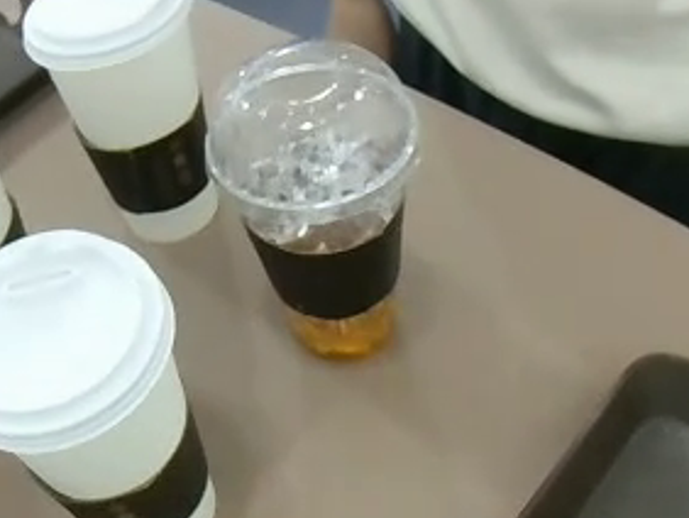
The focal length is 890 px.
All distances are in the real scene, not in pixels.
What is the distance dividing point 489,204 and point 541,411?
14.8cm

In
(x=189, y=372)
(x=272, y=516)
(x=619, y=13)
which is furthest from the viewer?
(x=619, y=13)

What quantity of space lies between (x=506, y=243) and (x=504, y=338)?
2.71 inches

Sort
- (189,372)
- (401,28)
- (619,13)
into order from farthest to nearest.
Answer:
1. (401,28)
2. (619,13)
3. (189,372)

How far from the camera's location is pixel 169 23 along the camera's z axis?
1.397 ft

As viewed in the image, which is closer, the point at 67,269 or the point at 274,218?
the point at 67,269

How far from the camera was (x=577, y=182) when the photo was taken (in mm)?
550

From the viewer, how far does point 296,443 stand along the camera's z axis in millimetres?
447

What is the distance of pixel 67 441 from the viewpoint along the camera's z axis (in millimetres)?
283

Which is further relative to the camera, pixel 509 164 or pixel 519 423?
pixel 509 164

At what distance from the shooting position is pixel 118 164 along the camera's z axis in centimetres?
48.4

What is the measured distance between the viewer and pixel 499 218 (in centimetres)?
53.4

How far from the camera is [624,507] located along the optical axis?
16.02 inches

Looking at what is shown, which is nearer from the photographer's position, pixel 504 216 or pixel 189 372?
pixel 189 372

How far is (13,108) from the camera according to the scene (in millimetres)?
645

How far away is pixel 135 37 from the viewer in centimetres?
41.8

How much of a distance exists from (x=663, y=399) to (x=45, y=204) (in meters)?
0.409

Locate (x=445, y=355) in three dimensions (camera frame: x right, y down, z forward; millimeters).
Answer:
(55, 52, 475)

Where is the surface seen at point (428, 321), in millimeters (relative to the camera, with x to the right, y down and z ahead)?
(47, 34, 490)

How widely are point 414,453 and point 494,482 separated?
0.044 metres

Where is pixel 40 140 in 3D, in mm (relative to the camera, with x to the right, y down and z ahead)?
(-221, -90, 618)

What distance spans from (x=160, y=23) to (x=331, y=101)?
0.119m

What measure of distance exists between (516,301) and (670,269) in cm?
9.8
